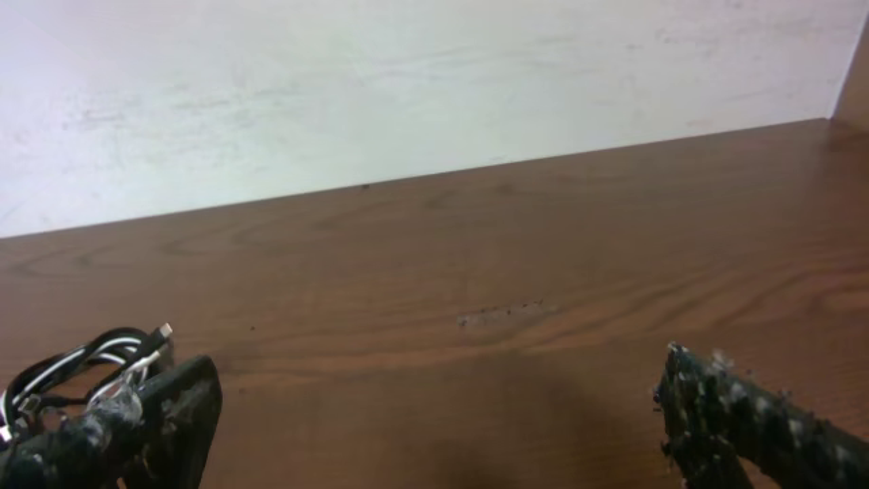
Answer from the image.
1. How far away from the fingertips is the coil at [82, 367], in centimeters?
The gap between the jaw tips and the coil at [82, 367] is about 40.5 centimeters.
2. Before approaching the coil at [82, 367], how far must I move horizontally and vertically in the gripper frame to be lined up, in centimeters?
Aligning the claw with the coil at [82, 367] in the tool frame takes 29.4 centimeters to the left and 17.6 centimeters down.
